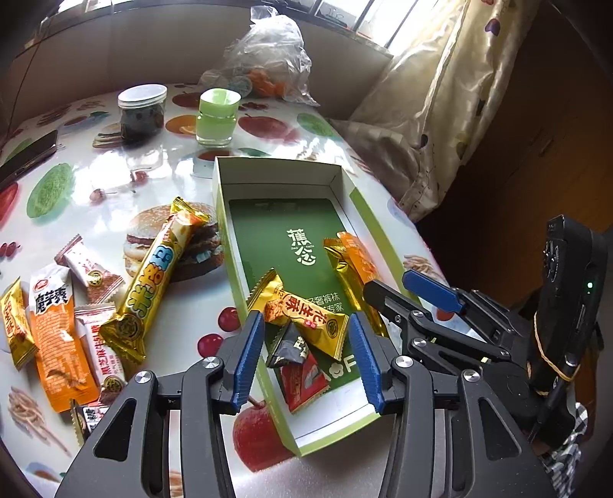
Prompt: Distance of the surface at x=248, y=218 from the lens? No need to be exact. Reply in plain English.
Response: The camera is separated from the surface at x=248, y=218 by 8 in.

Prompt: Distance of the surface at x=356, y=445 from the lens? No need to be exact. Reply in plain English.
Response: The camera is separated from the surface at x=356, y=445 by 5 in.

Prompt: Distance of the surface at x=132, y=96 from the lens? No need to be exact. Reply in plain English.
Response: The camera is separated from the surface at x=132, y=96 by 7 in.

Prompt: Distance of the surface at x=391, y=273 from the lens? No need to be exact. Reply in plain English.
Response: The camera is separated from the surface at x=391, y=273 by 9 in.

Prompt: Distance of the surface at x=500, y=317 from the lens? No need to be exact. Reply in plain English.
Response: The camera is separated from the surface at x=500, y=317 by 5 in.

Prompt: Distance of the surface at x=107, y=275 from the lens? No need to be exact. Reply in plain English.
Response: The camera is separated from the surface at x=107, y=275 by 5 in.

